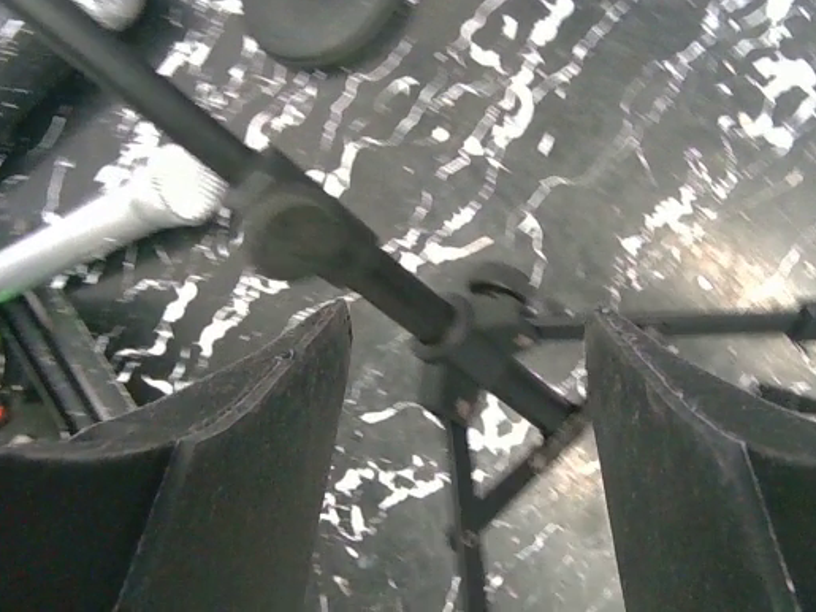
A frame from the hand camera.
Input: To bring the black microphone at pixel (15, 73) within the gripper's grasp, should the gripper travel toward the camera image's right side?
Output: no
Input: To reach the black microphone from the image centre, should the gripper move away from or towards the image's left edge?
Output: towards
